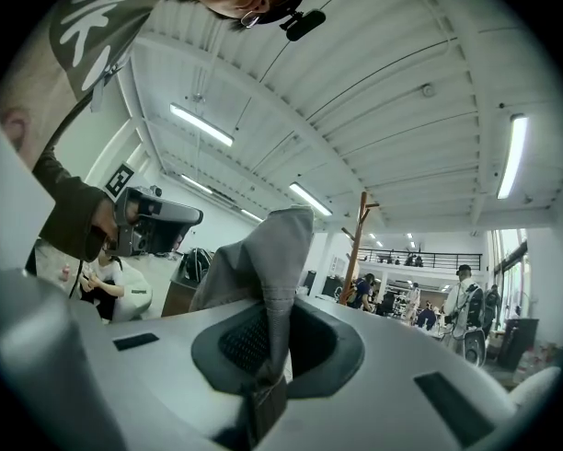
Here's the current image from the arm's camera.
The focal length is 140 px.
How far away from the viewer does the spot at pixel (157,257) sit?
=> It's roughly 334.1 cm from the lens.
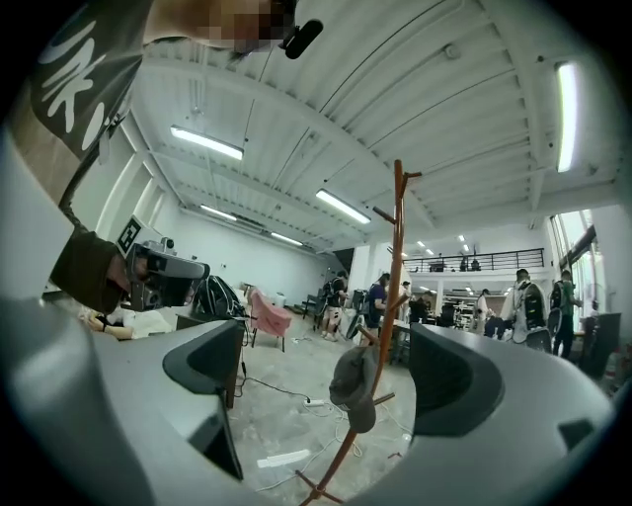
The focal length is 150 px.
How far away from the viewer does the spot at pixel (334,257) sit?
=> It's roughly 579.5 cm from the lens.
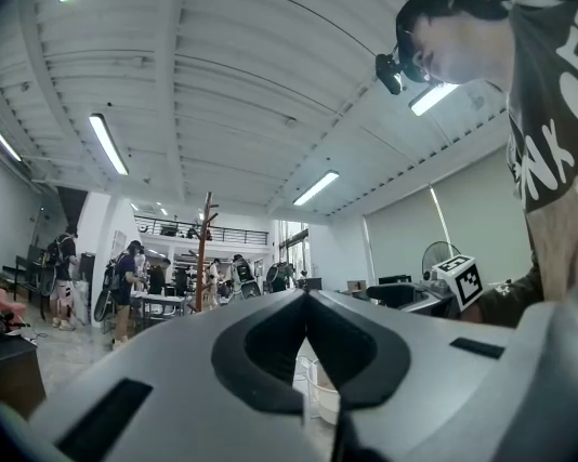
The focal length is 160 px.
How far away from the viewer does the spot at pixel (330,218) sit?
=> It's roughly 475.7 cm from the lens.
